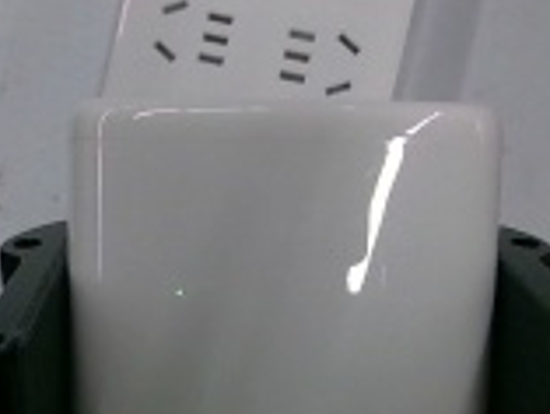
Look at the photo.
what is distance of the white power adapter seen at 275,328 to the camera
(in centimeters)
7.4 cm

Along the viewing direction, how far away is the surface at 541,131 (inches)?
10.4 in

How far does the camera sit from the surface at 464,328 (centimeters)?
7.6 cm

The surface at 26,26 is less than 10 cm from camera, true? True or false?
false

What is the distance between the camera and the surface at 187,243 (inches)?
2.9 in

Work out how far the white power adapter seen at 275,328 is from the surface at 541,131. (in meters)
0.212 m

